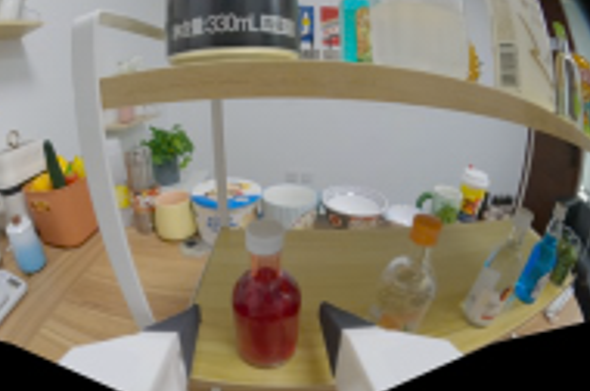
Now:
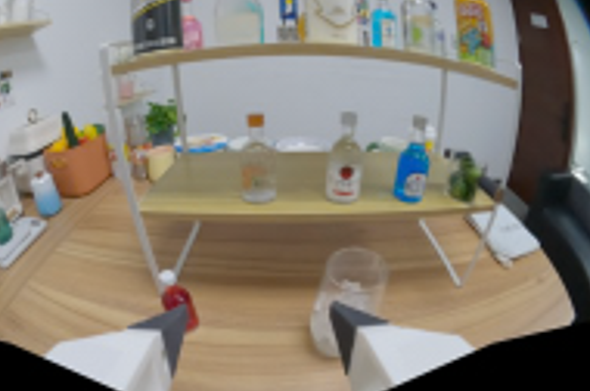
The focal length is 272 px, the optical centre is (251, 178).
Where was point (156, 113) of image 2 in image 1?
[160, 140]
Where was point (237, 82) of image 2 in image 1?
[247, 108]
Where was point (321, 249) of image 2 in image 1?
hidden
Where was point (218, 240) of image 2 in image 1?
hidden
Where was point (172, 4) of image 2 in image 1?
out of view
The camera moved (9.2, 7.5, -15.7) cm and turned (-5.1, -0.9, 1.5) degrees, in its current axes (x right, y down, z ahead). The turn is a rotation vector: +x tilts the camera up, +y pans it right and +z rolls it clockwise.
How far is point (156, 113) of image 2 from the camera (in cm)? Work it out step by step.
In image 1: (160, 140)
Lens distortion: too large to triangulate
Estimated depth: about 141.4 cm
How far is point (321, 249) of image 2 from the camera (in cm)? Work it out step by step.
In image 1: hidden, so can't triangulate
Estimated depth: about 45.8 cm
